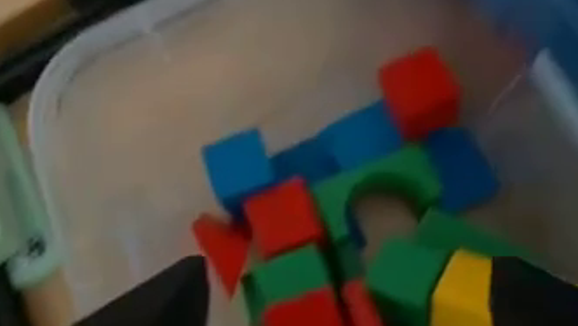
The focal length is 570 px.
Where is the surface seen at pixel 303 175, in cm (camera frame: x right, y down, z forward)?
(0.8, 0.7, 29.3)

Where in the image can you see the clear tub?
(91, 93)

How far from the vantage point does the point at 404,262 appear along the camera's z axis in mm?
250

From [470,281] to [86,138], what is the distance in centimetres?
16.3

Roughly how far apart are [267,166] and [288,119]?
73 millimetres

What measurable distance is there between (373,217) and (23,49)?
0.815 ft

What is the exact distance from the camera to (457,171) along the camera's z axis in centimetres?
28.3

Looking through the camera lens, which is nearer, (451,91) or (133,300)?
(133,300)

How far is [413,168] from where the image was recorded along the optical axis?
277mm

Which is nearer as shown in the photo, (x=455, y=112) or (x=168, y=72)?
(x=168, y=72)

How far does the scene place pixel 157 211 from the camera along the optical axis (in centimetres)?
32.9

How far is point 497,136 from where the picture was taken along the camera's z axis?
26.0cm

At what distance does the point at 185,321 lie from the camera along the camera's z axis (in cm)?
8.8

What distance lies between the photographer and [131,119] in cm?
23.6

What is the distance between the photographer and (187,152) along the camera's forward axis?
337mm

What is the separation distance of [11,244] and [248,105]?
0.149m

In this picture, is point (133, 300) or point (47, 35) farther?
point (47, 35)

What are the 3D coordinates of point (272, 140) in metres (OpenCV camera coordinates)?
(-0.009, -0.013, 0.328)
